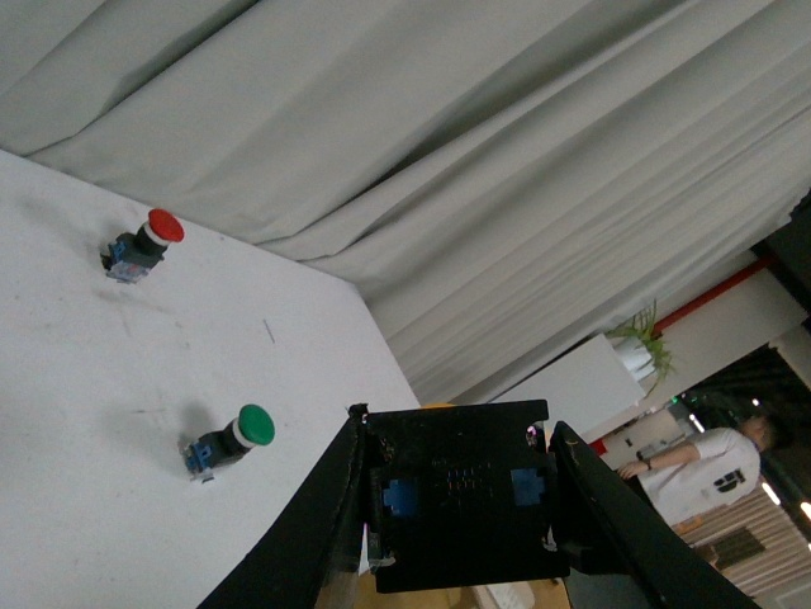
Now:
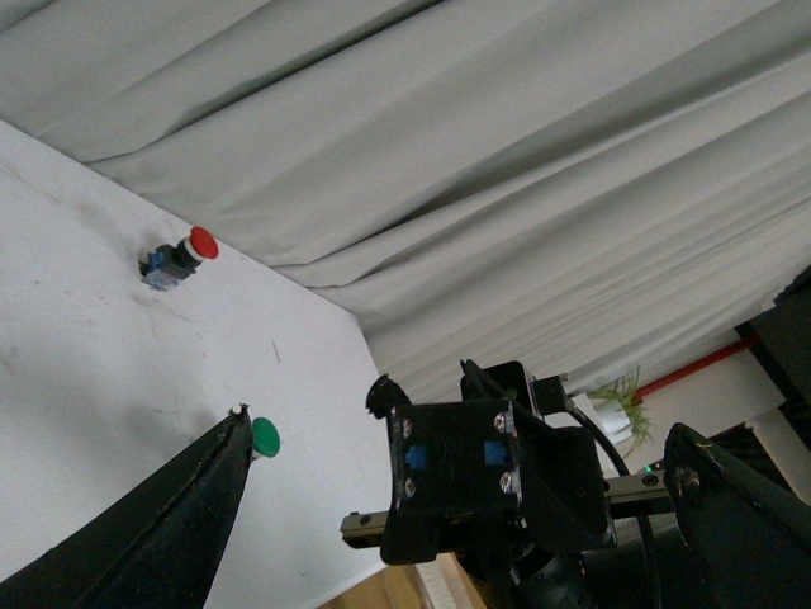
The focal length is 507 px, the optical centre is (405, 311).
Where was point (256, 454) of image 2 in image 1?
[249, 444]
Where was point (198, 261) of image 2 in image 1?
[163, 247]
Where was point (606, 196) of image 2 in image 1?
[602, 122]
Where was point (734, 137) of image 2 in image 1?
[737, 36]
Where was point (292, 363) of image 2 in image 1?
[288, 341]
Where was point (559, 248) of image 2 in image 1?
[558, 185]
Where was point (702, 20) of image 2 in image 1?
out of view
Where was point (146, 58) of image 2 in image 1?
[54, 20]
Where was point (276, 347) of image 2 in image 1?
[269, 326]
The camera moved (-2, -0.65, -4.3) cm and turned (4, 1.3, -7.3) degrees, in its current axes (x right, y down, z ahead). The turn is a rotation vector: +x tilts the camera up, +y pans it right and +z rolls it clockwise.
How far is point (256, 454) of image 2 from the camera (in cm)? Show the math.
Match in image 1: (249, 444)
Lens distortion: small
Corrected for the turn = (249, 444) rotated by (-4, -1.3, 7.3) degrees = (215, 461)
Disparity in x = 215 - 256 = -41 px
Pixels from centre = 215 - 405 = -190 px
Depth = (focal length * move right - pixels from centre * move ahead) / disparity = (507 * (-2) - (-190) * (-4.3)) / (-41) = (-1014 - 817) / (-41) = -1831 / (-41) = 44.7 cm
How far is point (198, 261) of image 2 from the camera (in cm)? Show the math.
Match in image 1: (163, 247)
Lens distortion: small
Corrected for the turn = (163, 247) rotated by (-4, -1.3, 7.3) degrees = (159, 251)
Disparity in x = 159 - 198 = -39 px
Pixels from centre = 159 - 405 = -246 px
Depth = (focal length * move right - pixels from centre * move ahead) / disparity = (507 * (-2) - (-246) * (-4.3)) / (-39) = (-1014 - 1057.8) / (-39) = -2071.8 / (-39) = 53.1 cm
